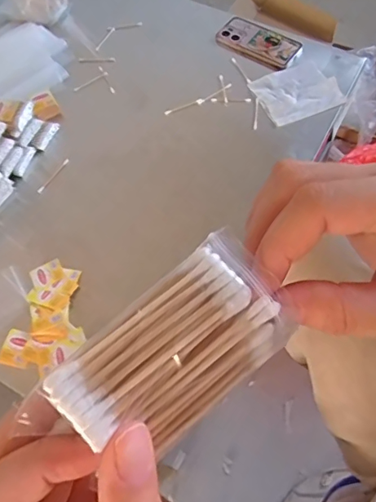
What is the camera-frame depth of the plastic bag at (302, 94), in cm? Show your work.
Edge pixels: (260, 105), (335, 78)
Physical span across the view ≈ 14.7 cm
Span in pixels = √((335 − 260)² + (105 − 78)²) = 80 px
Focal length ≈ 480 px
Distance from the camera = focal length × physical span / span in pixels = 480 × 14.7 / 80 = 88.2 cm
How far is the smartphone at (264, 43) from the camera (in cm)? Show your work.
Edge pixels: (222, 27), (294, 59)
Physical span across the view ≈ 15.7 cm
Span in pixels = √((294 − 222)² + (59 − 27)²) = 79 px
Distance from the camera = focal length × physical span / span in pixels = 480 × 15.7 / 79 = 95.4 cm
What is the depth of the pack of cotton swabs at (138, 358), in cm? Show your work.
Edge pixels: (18, 434), (238, 243)
Physical span across the view ≈ 10.3 cm
Span in pixels = √((238 − 18)² + (434 − 243)²) = 291 px
Distance from the camera = focal length × physical span / span in pixels = 480 × 10.3 / 291 = 17.0 cm
